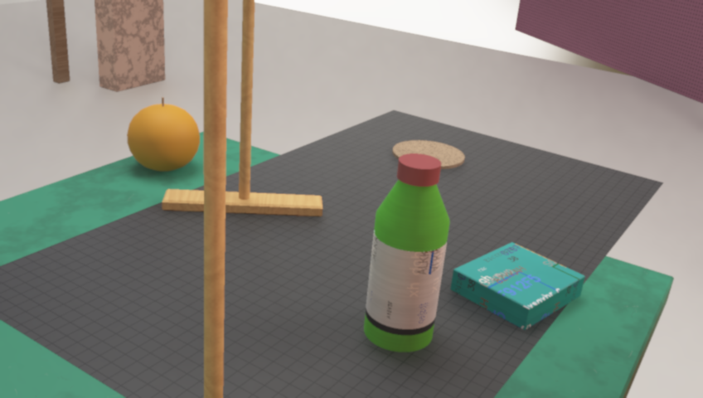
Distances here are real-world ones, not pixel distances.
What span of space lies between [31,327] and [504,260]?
15.30 inches

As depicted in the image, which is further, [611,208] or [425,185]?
[611,208]

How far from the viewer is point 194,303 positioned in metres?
0.58

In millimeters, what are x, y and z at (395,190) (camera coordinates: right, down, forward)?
(31, -6, 514)

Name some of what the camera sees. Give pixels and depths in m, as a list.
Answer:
- coaster (432, 148): 0.949 m
- box (517, 284): 0.606 m
- bottle (407, 258): 0.511 m

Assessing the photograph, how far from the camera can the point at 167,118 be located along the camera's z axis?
0.78 metres

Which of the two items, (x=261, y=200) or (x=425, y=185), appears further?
(x=261, y=200)

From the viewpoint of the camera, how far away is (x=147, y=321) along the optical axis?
0.55 meters

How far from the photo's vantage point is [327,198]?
787mm

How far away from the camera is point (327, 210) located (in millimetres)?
760

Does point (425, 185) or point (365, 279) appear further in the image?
point (365, 279)

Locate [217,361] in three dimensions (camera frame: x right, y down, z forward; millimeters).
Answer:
(-76, 93, 414)

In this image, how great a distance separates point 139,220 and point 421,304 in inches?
12.43

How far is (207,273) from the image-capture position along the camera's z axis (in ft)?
1.28

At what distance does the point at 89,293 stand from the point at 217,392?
0.684 ft

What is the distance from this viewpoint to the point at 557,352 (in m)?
0.56

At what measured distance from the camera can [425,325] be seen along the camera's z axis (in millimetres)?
541

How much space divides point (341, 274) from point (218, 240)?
270mm
